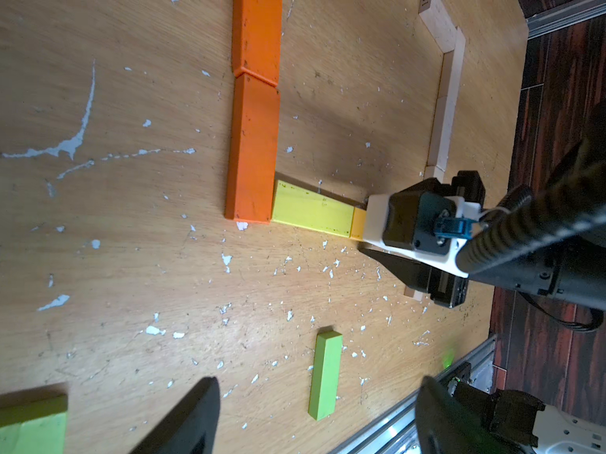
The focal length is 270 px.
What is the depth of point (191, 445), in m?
0.076
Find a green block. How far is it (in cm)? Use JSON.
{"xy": [327, 340], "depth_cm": 25.6}
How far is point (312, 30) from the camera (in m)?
0.221
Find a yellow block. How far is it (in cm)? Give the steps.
Position in the image: (306, 210)
Edge pixels: (309, 228), (316, 193)
Size in pixels = sqrt((316 - 309)^2 + (228 - 193)^2) = 36 px
Actual size ≈ 2.9 cm
Depth = focal length * actual size / size in pixels = 270 * 2.9 / 36 = 21.8 cm
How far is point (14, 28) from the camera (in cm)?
11.5
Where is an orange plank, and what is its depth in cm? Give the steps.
Position in the image: (256, 97)
Edge pixels: (230, 146), (276, 150)
Size in pixels = sqrt((276 - 230)^2 + (150 - 146)^2) = 46 px
Actual size ≈ 3.2 cm
Depth = focal length * actual size / size in pixels = 270 * 3.2 / 46 = 18.8 cm
